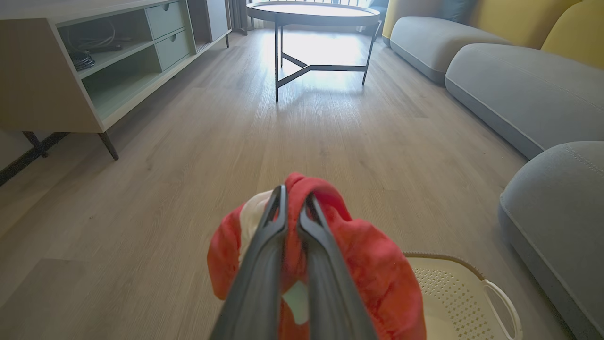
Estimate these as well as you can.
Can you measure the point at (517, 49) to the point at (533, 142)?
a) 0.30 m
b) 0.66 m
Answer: b) 0.66 m
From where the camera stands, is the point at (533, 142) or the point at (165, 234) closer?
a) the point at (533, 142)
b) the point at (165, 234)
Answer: b) the point at (165, 234)
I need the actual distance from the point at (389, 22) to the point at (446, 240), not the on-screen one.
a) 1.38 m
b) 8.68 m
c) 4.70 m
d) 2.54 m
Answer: d) 2.54 m
